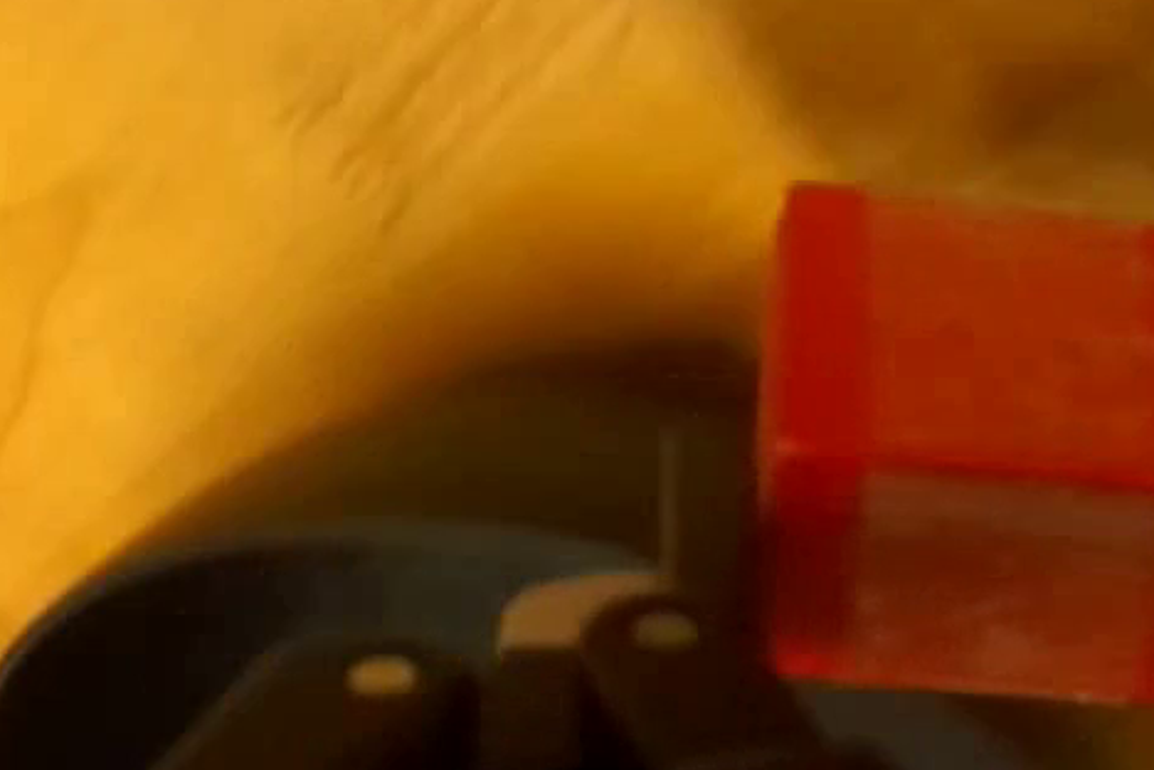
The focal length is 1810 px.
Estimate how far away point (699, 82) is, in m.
0.227
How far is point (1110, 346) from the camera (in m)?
0.159
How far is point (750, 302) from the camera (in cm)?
24.5
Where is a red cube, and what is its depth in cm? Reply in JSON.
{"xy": [1027, 361], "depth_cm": 15.7}
